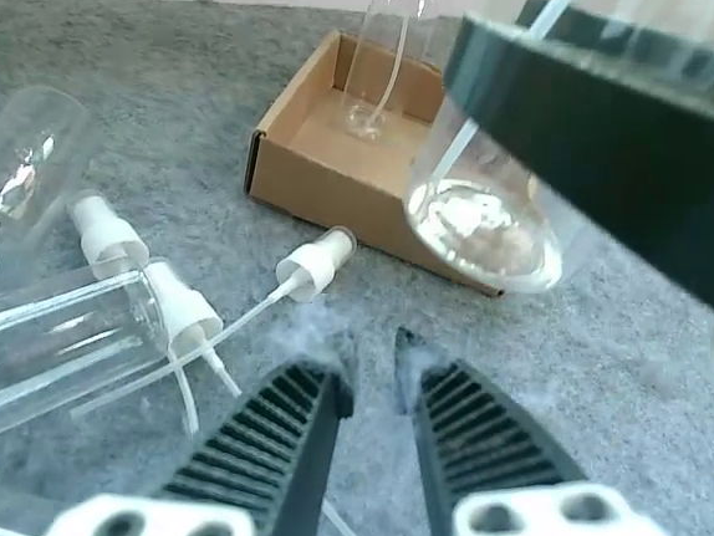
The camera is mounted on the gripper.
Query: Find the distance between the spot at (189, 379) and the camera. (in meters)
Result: 0.225 meters
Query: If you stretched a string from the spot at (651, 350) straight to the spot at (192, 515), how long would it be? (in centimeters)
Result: 30.3 centimeters
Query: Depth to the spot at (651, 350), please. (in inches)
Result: 12.4 inches
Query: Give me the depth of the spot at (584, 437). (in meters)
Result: 0.259 meters
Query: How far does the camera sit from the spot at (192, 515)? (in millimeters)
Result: 77 millimeters
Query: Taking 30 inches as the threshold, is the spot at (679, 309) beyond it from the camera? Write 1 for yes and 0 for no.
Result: 0
